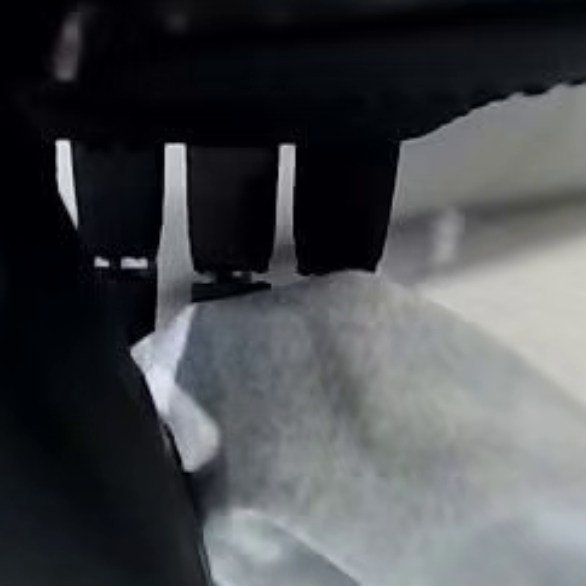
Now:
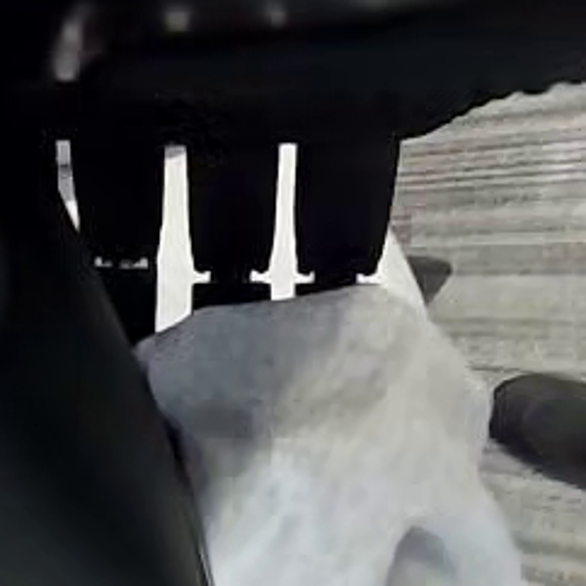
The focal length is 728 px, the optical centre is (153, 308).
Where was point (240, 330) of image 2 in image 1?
moved
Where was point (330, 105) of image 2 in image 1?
on the gripper
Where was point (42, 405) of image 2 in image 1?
on the gripper
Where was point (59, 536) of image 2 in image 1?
on the gripper
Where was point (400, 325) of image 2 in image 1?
moved
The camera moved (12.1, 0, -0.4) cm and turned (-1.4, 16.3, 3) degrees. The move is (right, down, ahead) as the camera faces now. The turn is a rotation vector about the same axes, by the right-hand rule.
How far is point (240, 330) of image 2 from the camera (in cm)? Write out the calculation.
Match in image 1: it moved, so can't triangulate
Estimated depth ≈ 11.8 cm
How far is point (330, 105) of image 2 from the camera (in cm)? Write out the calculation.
Match in image 1: it moves with the camera, so can't triangulate
Estimated depth ≈ 9.8 cm
